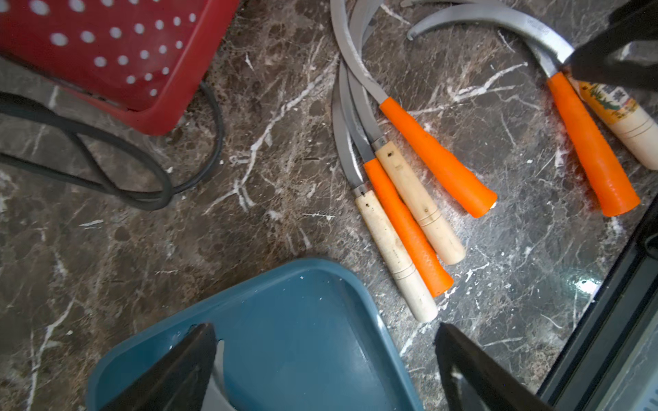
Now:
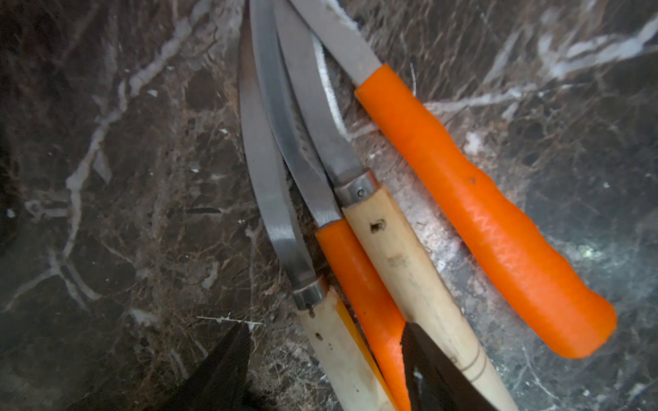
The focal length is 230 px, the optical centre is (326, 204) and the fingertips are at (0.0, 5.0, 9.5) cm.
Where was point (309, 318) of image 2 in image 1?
[363, 197]
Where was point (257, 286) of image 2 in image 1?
[333, 196]
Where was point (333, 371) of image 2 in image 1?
[374, 220]
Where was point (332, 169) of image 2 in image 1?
[370, 135]
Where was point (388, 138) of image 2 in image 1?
[392, 124]
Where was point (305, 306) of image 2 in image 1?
[360, 193]
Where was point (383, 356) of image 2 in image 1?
[395, 220]
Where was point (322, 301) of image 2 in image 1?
[367, 192]
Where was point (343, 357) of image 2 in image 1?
[378, 214]
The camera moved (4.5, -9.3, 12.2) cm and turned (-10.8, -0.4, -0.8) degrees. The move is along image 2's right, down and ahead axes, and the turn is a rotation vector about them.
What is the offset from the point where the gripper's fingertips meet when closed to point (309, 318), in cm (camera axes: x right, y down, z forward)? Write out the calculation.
Same point in image 1: (363, 197)
Lens distortion: small
Corrected for the turn = (363, 197) rotated by (10.8, 0.4, 0.8) degrees = (366, 153)
Shift in y = 153 - 318 = -165 px
Pixels from centre = 153 - 204 = -51 px
Depth = (focal length × move down - pixels from centre × move ahead) / shift = (230 × (-9.3) - (-51) × 12.2) / (-165) = (-2139 - (-622.2)) / (-165) = -1516.8 / (-165) = 9.2 cm
Right of the camera ≈ -0.7 cm
Down from the camera ≈ 4.2 cm
Offset = (right, down, depth) - fingertips = (-0.7, 4.2, 9.2) - (0.0, 5.0, 9.5) = (-0.7, -0.8, -0.3) cm
Is that point where the fingertips would close? yes
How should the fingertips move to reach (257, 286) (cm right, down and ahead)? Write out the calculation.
Same point in image 1: (333, 196)
Lens distortion: small
Corrected for the turn = (333, 196) rotated by (10.8, 0.4, 0.8) degrees = (335, 152)
Shift in y = 152 - 286 = -134 px
Pixels from centre = 152 - 204 = -52 px
Depth = (focal length × move down - pixels from centre × move ahead) / shift = (230 × (-9.3) - (-52) × 12.2) / (-134) = (-2139 - (-634.4)) / (-134) = -1504.6 / (-134) = 11.2 cm
Right of the camera ≈ -3.4 cm
Down from the camera ≈ 3.8 cm
Offset = (right, down, depth) - fingertips = (-3.4, 3.8, 11.2) - (0.0, 5.0, 9.5) = (-3.4, -1.2, 1.7) cm
Is that point where the fingertips would close? no
